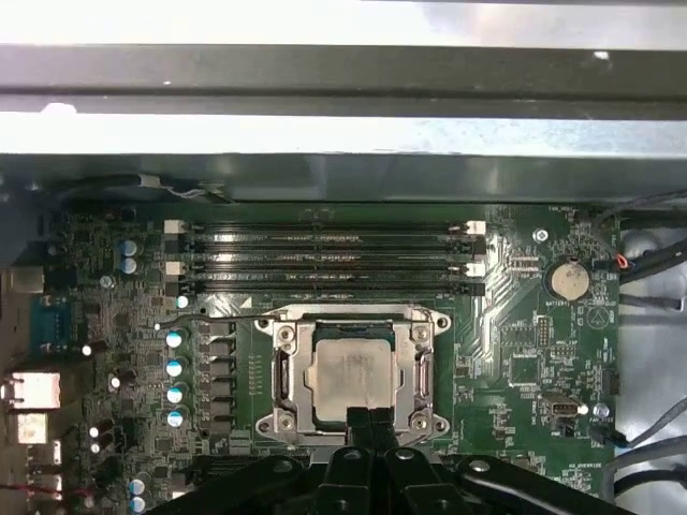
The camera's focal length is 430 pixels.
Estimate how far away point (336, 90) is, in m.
0.072
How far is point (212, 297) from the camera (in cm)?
22.3
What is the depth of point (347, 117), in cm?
7.4
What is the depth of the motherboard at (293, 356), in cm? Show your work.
Real size ≈ 30.4 cm
Endpoints: (27, 359), (615, 353)
Size in the image = √((615 - 27)² + (359 - 353)²) = 588 px
Depth = focal length · real size / size in the image = 430 · 30.4 / 588 = 22.2 cm
